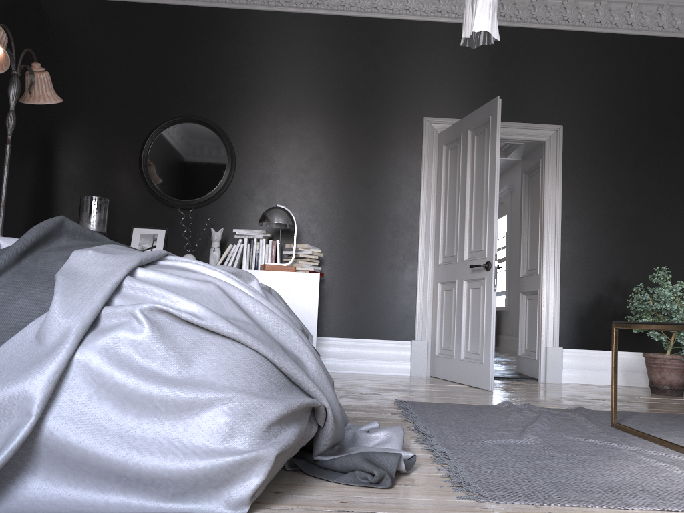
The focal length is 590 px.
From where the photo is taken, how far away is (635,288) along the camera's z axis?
5.36 metres

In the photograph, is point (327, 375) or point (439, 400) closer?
point (327, 375)

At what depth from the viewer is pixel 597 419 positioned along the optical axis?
3.40 m

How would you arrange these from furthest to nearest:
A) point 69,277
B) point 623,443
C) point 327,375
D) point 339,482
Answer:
point 623,443 → point 327,375 → point 339,482 → point 69,277

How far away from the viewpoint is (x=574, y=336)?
573cm

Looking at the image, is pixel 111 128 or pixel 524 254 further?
pixel 524 254

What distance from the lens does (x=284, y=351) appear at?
1835 millimetres

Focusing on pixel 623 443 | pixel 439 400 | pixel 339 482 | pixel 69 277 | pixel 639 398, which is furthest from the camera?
pixel 639 398

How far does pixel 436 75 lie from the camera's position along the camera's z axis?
19.4ft

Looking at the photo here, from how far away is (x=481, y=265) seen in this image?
15.5ft

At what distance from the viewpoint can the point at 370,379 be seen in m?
5.13

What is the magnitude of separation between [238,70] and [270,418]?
4.92 metres

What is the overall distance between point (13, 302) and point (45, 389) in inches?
14.0

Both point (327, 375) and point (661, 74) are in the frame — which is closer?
point (327, 375)

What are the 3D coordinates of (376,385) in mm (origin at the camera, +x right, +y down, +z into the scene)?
(270, 922, 4652)

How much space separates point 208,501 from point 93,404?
14.9 inches

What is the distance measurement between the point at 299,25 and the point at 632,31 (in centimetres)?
335

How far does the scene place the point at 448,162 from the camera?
5.62m

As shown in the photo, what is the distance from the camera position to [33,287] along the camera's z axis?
5.62ft

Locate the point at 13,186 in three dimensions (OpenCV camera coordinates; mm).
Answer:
(-3098, -769, 5577)

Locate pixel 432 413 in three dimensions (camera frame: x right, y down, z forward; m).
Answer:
(0.51, 0.81, 3.32)

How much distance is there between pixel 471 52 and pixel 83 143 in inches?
154

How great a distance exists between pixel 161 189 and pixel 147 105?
846 millimetres
